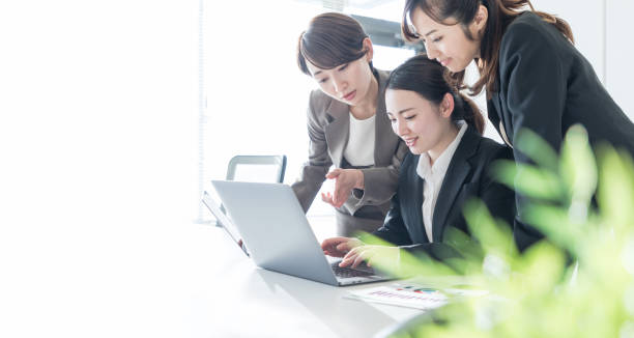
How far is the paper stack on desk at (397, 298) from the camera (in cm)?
98.6
